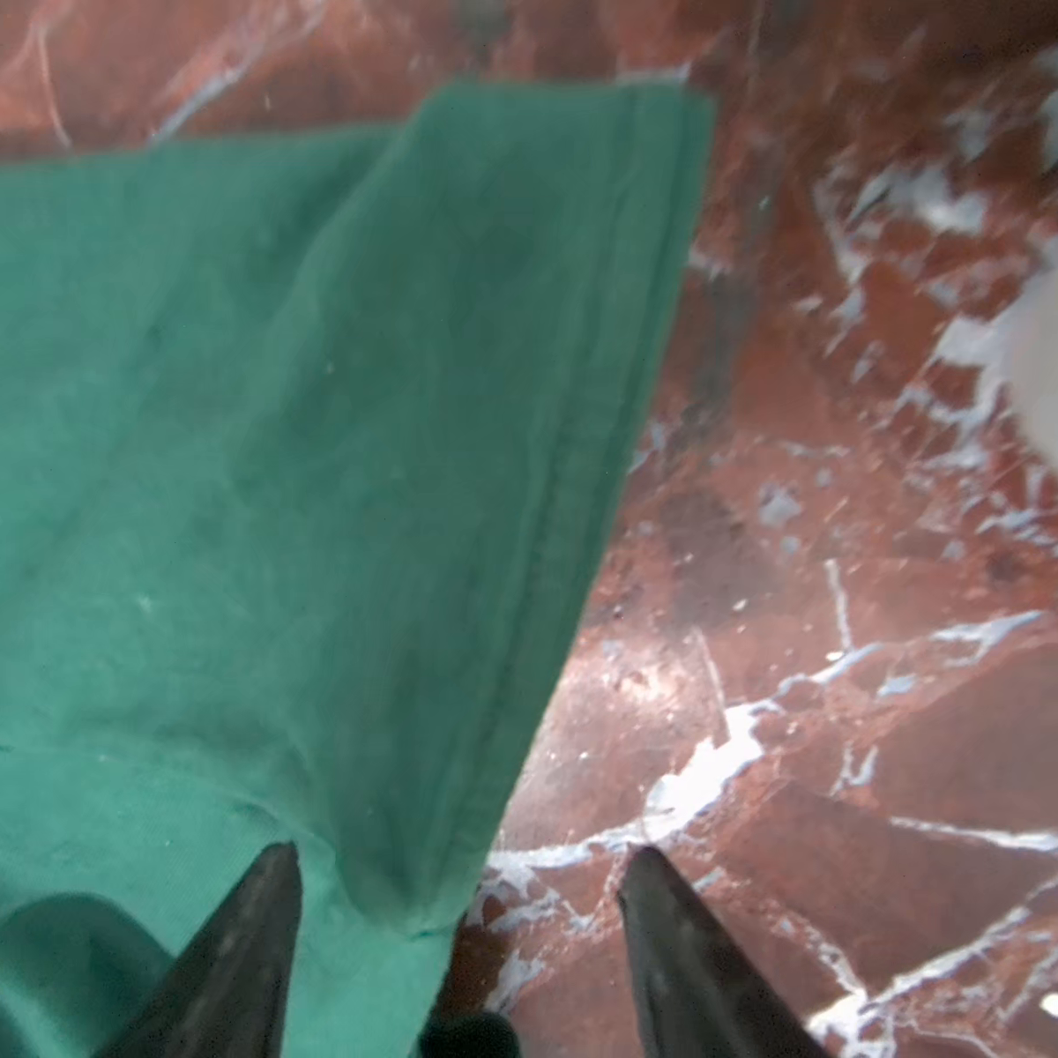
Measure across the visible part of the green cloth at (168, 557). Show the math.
Real span ~ 15.6 cm
Endpoints: (167, 146), (170, 948)
Span in the image = sqrt((170 - 167)**2 + (948 - 146)**2) = 802 px
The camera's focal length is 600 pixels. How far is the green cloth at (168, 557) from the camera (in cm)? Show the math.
Depth = focal length * real span / span in the image = 600 * 15.6 / 802 = 11.7 cm
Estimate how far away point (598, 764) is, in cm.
13.4
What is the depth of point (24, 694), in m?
0.119
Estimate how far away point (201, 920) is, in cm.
13.6
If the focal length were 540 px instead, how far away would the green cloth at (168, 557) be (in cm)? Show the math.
Depth = focal length * real span / span in the image = 540 * 15.6 / 802 = 10.5 cm
